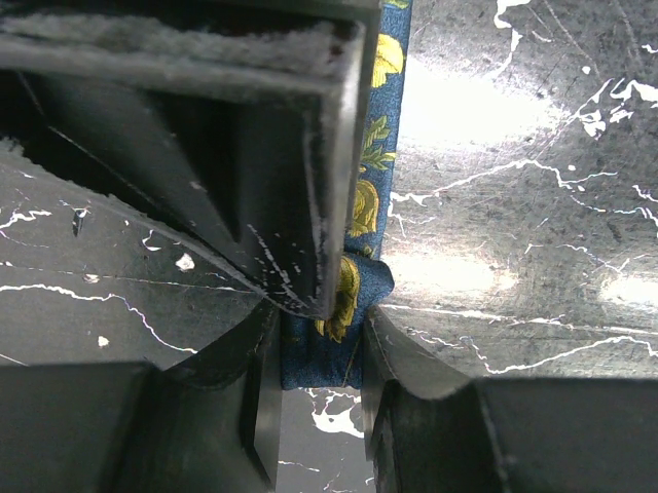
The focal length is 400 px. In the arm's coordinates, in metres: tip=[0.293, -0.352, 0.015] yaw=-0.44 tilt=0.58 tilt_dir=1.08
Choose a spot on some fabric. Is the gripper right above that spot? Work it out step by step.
Fabric: pixel (321, 351)
Going straight down, the gripper lands at: (325, 302)
Gap right in the image: about -0.001 m
Gap up in the image: about -0.004 m
Image right, in the arm's axes = (cos(yaw), sin(yaw)) = (cos(-0.44), sin(-0.44)) = (0.905, -0.426)
Image up, in the arm's axes = (-sin(yaw), cos(yaw)) = (0.426, 0.905)
Move = gap right * image right + gap up * image up = -0.001 * (0.905, -0.426) + (-0.004) * (0.426, 0.905) = (-0.003, -0.003) m
Goal = tip + move = (0.293, -0.352) + (-0.003, -0.003) = (0.290, -0.355) m
Length of the move = sqrt((-0.003)^2 + (-0.003)^2) = 0.004 m
Lined up (within 0.02 m)? 0.004 < 0.02, so yes
